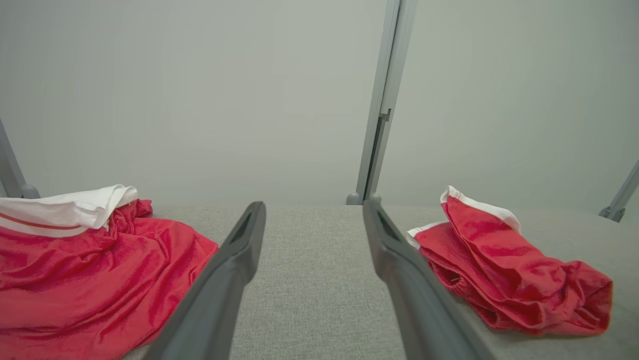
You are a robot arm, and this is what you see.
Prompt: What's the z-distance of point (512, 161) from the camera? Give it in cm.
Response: The depth is 78.0 cm.

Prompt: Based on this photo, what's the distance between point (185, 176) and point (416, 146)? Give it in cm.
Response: Roughly 67.5 cm in a straight line.

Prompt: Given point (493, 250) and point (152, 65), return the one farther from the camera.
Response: Point (152, 65), by depth.

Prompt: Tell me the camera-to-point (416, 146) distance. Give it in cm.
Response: Maybe 72.7 cm.

